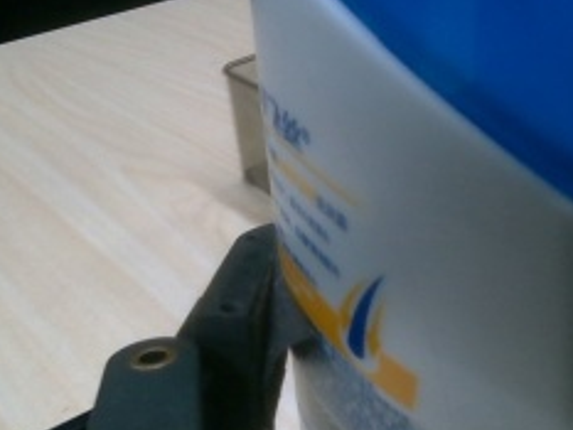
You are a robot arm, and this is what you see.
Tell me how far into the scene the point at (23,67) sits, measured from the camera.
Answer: Around 52.0 centimetres
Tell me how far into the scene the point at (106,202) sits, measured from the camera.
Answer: Around 35.0 centimetres
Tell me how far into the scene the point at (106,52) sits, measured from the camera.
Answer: Around 53.5 centimetres
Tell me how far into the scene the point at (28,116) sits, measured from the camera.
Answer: Around 44.5 centimetres
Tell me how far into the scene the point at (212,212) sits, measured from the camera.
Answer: Around 33.5 centimetres
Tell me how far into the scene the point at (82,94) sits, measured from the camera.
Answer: Around 47.0 centimetres
